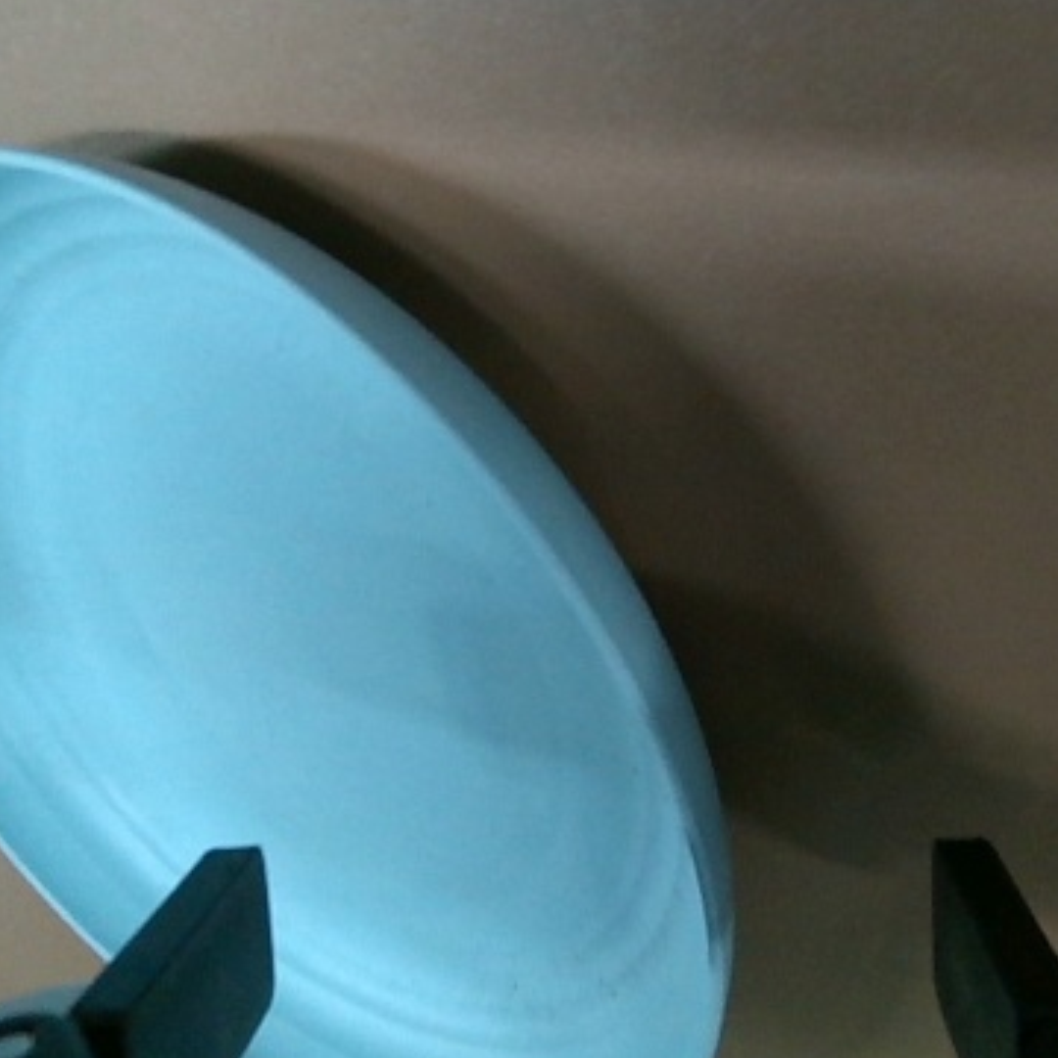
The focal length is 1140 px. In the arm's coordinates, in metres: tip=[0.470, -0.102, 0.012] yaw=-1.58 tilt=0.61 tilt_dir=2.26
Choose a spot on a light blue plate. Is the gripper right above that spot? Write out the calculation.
Light blue plate: at (236, 586)
Spot straight below the gripper: (660, 780)
Offset right in the image ≈ -0.089 m
Offset up in the image ≈ 0.008 m
Image right, in the arm's axes = (cos(yaw), sin(yaw)) = (cos(-1.58), sin(-1.58)) = (-0.009, -1.000)
Image up, in the arm's axes = (-sin(yaw), cos(yaw)) = (1.000, -0.009)
Move = offset right × image right + offset up × image up = -0.089 × (-0.009, -1.000) + 0.008 × (1.000, -0.009) = (0.009, 0.089) m
Target = tip + move = (0.470, -0.102) + (0.009, 0.089) = (0.479, -0.013) m
Length of the move = √(0.009² + 0.089²) = 0.089 m
Lined up (within 0.02 m)? 0.089 ≥ 0.02, so no
